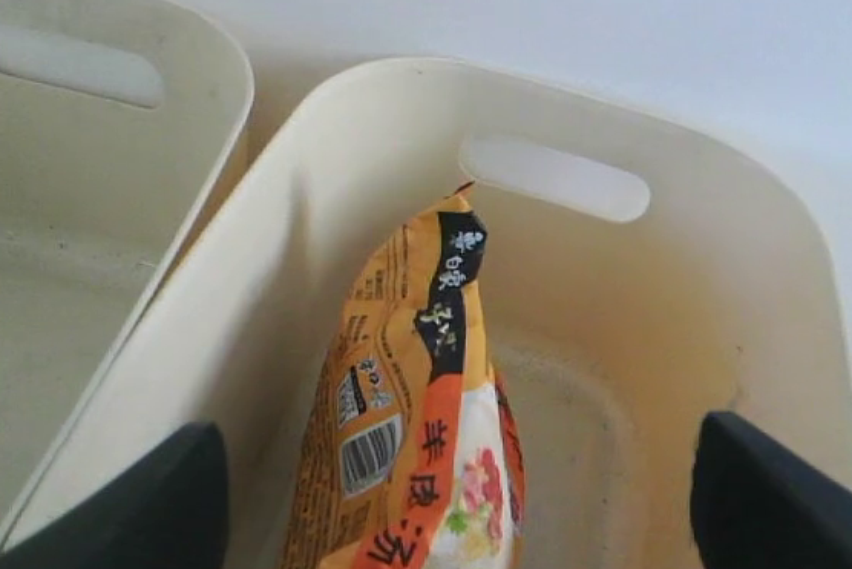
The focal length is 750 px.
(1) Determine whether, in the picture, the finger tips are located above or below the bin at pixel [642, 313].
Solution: below
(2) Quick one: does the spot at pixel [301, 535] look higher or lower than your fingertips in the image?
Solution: lower
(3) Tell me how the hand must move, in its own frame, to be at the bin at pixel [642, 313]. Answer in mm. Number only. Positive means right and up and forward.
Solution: 79, -63, 201
